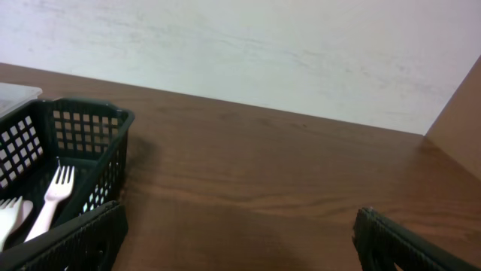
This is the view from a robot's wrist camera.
In this image, the black basket at 75,129 sits on the gripper's left.
Depth-wise, along the approach, the black basket at 75,129 lies in front of the fingers by 23 centimetres.
